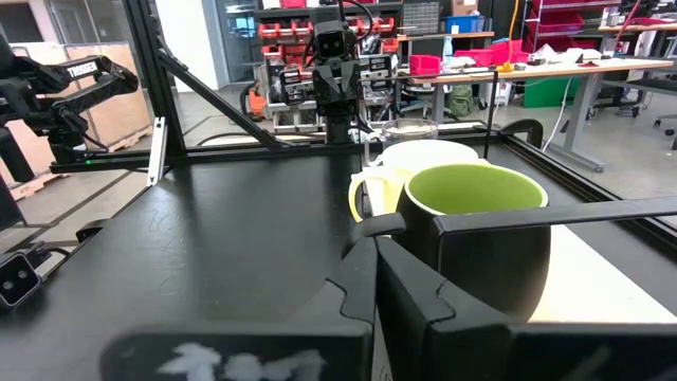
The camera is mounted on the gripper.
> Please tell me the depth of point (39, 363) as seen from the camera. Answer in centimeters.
29.4
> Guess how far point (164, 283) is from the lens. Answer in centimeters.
38.1
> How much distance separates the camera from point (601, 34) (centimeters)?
325.9
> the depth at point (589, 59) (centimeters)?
203.3
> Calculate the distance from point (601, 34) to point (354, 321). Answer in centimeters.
432.2
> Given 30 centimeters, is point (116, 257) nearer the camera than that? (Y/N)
N.
